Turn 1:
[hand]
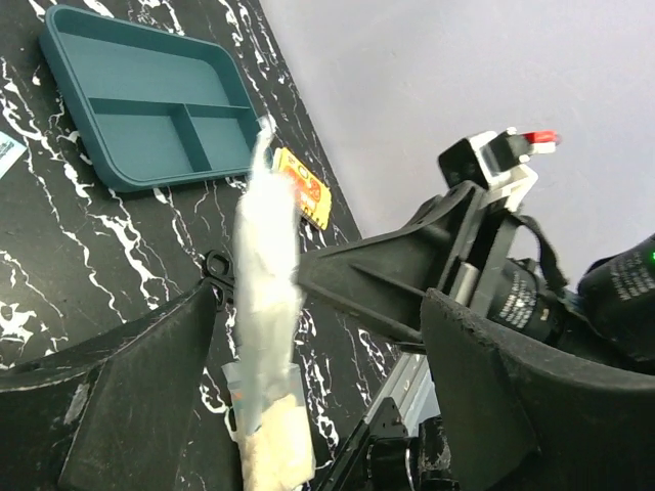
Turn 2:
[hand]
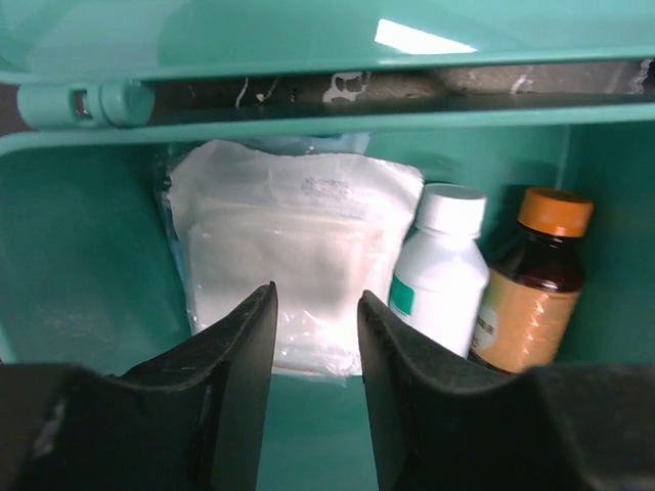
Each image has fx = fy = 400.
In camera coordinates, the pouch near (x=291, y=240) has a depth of 16.6 cm.
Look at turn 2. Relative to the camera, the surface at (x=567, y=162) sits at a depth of 20.3 cm.
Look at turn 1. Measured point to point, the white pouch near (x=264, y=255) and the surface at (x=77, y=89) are 27.4 cm apart.
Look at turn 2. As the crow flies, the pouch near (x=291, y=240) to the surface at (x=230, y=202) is 2.9 cm.
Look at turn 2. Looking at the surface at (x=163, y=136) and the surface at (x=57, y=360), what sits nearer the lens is the surface at (x=163, y=136).
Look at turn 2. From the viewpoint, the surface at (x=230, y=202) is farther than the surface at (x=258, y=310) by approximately 4.4 cm.
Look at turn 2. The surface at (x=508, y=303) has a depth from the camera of 19.6 cm.
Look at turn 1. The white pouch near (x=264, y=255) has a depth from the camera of 12.4 cm.
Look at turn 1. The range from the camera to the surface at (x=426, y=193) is 64.9 cm.
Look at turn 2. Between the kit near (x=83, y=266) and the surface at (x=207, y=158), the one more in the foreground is the kit near (x=83, y=266).
